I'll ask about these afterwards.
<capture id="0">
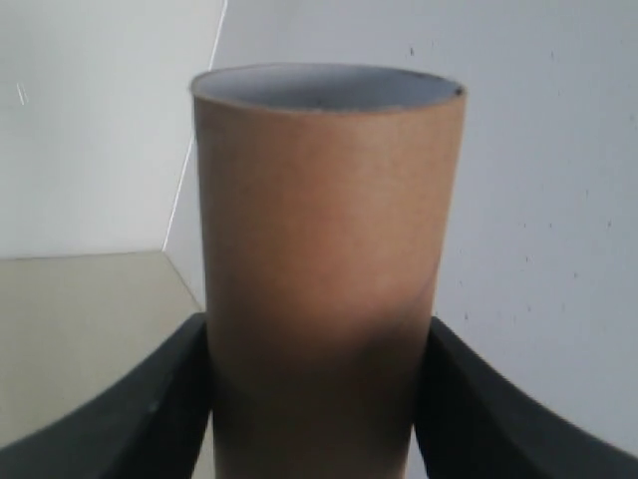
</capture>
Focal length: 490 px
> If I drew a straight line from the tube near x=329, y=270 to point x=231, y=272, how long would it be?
0.7in
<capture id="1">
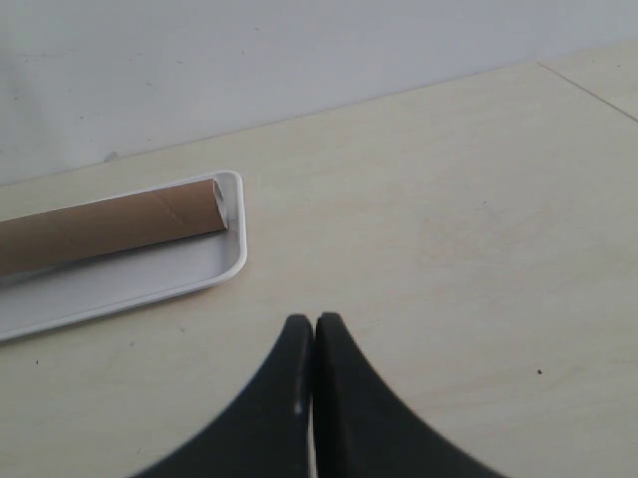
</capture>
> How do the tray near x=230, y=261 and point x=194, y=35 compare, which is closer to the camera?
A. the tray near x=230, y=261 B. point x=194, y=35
A. the tray near x=230, y=261
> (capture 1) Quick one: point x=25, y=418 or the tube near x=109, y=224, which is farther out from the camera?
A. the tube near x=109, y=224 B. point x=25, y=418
A. the tube near x=109, y=224
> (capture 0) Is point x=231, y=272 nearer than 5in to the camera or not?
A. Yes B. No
A. Yes
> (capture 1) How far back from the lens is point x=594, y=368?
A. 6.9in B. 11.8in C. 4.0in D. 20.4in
B. 11.8in
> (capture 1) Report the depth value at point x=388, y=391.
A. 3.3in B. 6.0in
A. 3.3in
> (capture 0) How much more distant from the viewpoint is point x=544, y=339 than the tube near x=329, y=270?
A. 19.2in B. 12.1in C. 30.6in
B. 12.1in
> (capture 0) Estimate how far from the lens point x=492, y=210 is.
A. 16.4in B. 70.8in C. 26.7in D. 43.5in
A. 16.4in
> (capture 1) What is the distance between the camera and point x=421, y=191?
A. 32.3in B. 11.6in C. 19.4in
C. 19.4in
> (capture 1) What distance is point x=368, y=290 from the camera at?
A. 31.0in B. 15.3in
B. 15.3in
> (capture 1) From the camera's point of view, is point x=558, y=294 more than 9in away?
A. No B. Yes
B. Yes
